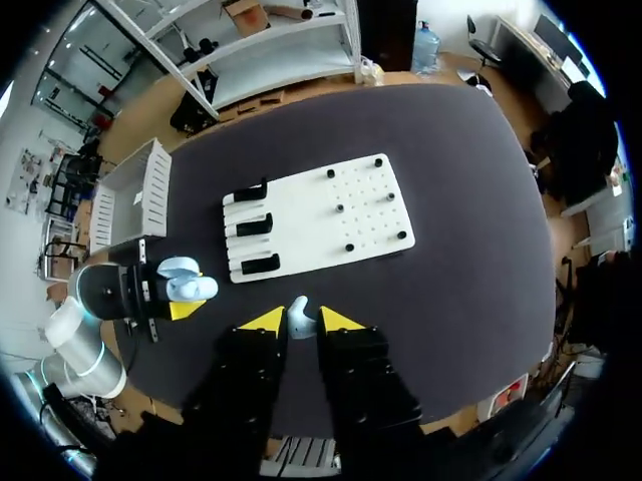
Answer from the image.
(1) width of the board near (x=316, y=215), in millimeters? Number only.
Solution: 160
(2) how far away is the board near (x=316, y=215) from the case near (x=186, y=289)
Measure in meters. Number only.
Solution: 0.216
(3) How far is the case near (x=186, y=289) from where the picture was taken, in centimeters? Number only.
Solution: 15.9
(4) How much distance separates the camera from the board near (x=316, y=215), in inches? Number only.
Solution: 12.7
